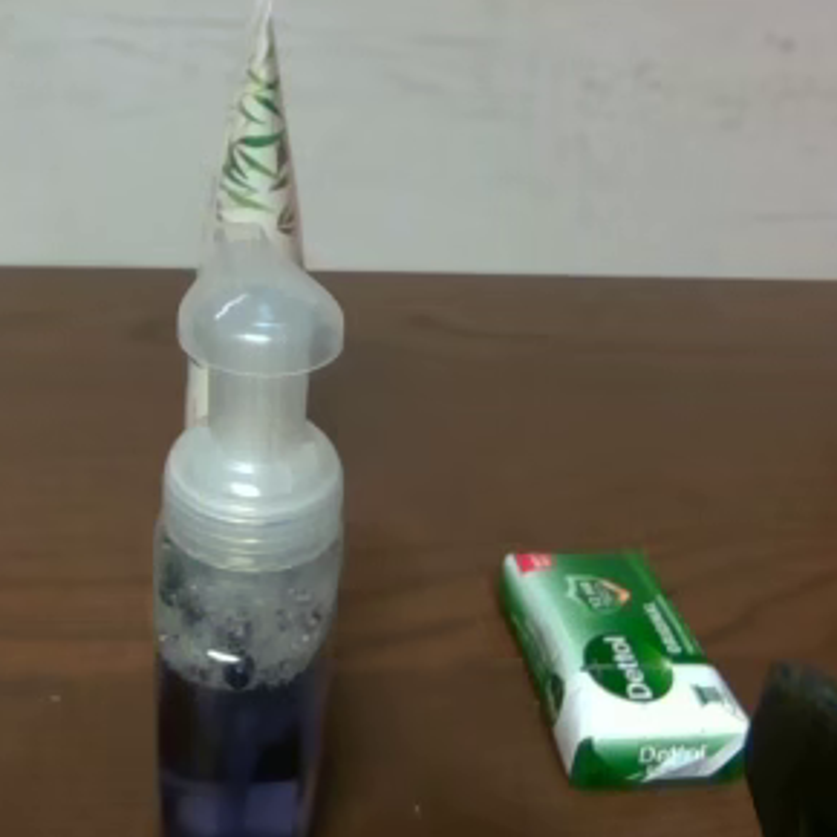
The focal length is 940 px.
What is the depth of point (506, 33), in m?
0.558
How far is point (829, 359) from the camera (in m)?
0.563
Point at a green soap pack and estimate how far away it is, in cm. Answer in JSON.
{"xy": [647, 720], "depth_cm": 28.0}
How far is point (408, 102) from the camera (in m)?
0.574
